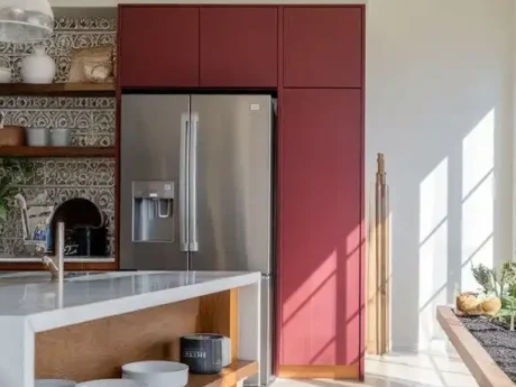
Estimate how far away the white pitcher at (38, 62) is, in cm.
572.3
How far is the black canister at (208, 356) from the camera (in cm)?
308.6
